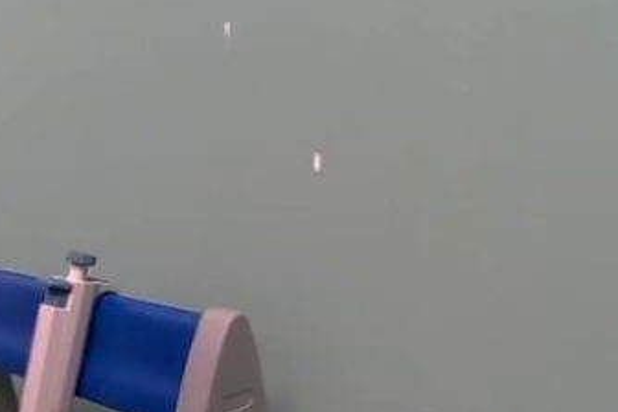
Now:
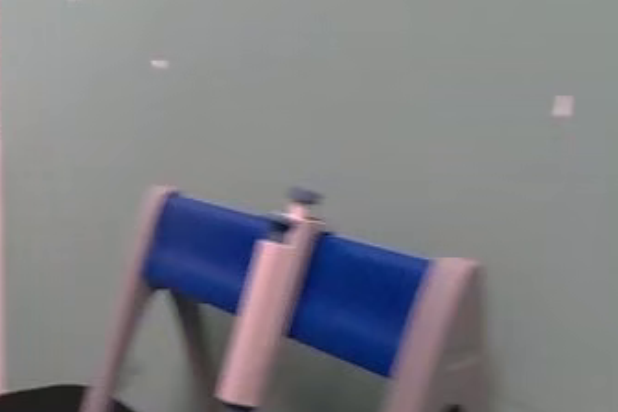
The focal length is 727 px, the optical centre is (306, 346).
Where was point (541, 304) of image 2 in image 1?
[319, 343]
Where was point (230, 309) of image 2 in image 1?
[21, 373]
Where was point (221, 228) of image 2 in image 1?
[9, 293]
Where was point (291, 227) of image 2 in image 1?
[69, 289]
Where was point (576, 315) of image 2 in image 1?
[349, 351]
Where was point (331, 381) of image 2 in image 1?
out of view
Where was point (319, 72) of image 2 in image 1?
[102, 135]
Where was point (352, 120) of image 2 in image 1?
[137, 180]
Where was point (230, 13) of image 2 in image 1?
[15, 79]
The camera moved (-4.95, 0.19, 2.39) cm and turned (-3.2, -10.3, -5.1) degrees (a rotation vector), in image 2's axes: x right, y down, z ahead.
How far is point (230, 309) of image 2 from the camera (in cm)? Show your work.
In image 1: (21, 373)
Lens distortion: small
Without the rotation = (21, 373) rotated by (3.2, 10.3, 5.1) degrees = (164, 313)
Parallax in x = 164 - 230 = -66 px
Pixels from centre = 164 - 306 = -142 px
Depth = (focal length * move right - pixels from centre * move ahead) / parallax = (727 * (-4.95) - (-142) * 2.39) / (-66) = (-3598.65 - (-339.38)) / (-66) = -3259.27 / (-66) = 49.4 cm
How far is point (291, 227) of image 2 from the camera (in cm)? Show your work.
In image 1: (69, 289)
Lens distortion: small
Without the rotation = (69, 289) rotated by (3.2, 10.3, 5.1) degrees = (213, 236)
Parallax in x = 213 - 291 = -78 px
Pixels from centre = 213 - 306 = -93 px
Depth = (focal length * move right - pixels from centre * move ahead) / parallax = (727 * (-4.95) - (-93) * 2.39) / (-78) = (-3598.65 - (-222.27)) / (-78) = -3376.38 / (-78) = 43.3 cm
